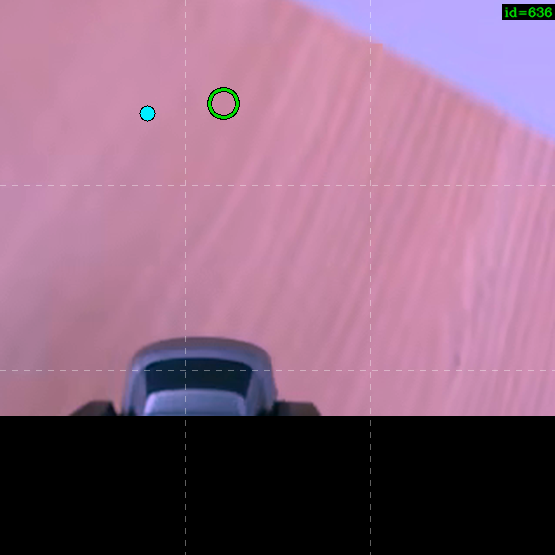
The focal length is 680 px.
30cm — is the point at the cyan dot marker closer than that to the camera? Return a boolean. True
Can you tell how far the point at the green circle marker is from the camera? 22.5cm
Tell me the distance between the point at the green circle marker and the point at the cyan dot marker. 2.6cm
